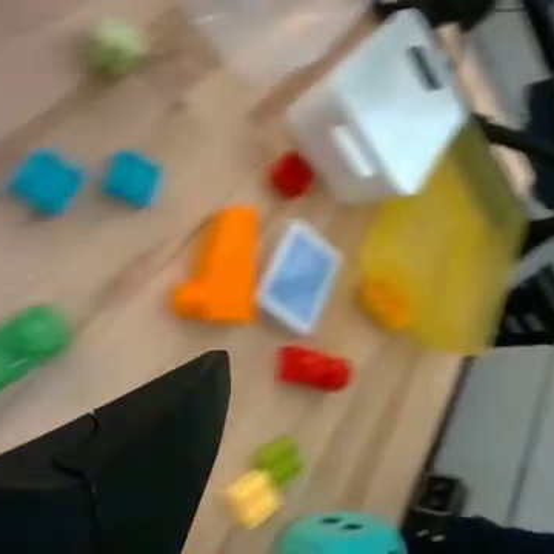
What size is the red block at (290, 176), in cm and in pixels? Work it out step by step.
Actual span ~ 4.0 cm
Endpoints: (277, 191), (306, 161)
Span in the image = sqrt((306 - 277)**2 + (191 - 161)**2) = 42 px
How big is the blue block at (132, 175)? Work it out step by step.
Actual span ~ 3.7 cm
Endpoints: (123, 201), (142, 153)
Span in the image = sqrt((142 - 123)**2 + (201 - 153)**2) = 52 px
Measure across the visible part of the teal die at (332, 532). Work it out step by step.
Actual span ~ 9.2 cm
Endpoints: (287, 532), (397, 532)
Span in the image = 397 - 287 = 110 px
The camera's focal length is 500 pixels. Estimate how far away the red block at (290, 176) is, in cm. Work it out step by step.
Depth = focal length * actual span / span in the image = 500 * 4.0 / 42 = 47.6 cm
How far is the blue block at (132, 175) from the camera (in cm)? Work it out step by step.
Depth = focal length * actual span / span in the image = 500 * 3.7 / 52 = 35.6 cm
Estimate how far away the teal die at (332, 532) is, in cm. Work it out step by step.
Depth = focal length * actual span / span in the image = 500 * 9.2 / 110 = 41.8 cm
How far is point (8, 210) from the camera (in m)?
0.313
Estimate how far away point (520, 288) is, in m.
0.845
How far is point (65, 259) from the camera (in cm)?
33.3
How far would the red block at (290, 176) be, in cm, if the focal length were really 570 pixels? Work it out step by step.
Depth = focal length * actual span / span in the image = 570 * 4.0 / 42 = 54.3 cm
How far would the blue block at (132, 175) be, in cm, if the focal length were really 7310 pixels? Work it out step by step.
Depth = focal length * actual span / span in the image = 7310 * 3.7 / 52 = 520.1 cm
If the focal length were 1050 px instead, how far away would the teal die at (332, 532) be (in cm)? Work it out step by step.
Depth = focal length * actual span / span in the image = 1050 * 9.2 / 110 = 87.8 cm
